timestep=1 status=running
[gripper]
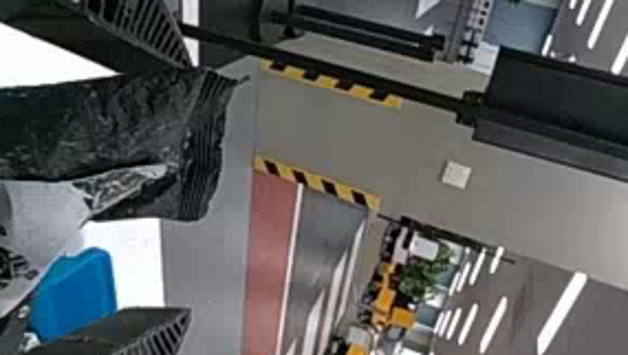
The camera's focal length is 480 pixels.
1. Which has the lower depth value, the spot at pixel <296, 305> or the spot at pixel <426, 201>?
The spot at pixel <426, 201> sits closer.
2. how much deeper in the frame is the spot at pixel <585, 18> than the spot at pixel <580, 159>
6.54 meters more distance.
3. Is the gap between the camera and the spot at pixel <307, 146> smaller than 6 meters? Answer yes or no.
Yes
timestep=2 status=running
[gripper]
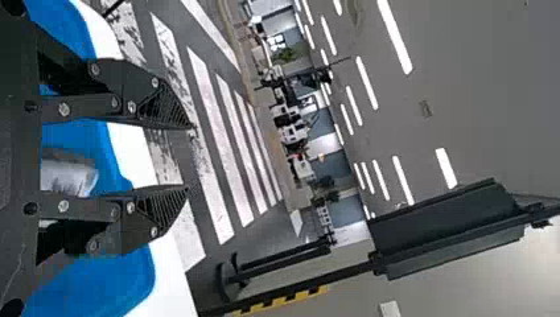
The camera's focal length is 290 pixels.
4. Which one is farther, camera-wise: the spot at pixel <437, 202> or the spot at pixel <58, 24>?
The spot at pixel <437, 202> is further away.
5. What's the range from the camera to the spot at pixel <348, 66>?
Depth: 7.76 meters.
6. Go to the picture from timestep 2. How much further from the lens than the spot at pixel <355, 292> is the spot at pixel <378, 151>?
It's 5.83 meters farther away.
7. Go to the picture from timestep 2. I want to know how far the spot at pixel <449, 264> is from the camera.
2.05 meters from the camera.
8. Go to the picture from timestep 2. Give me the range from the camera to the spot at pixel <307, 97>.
It's about 12.66 meters away.
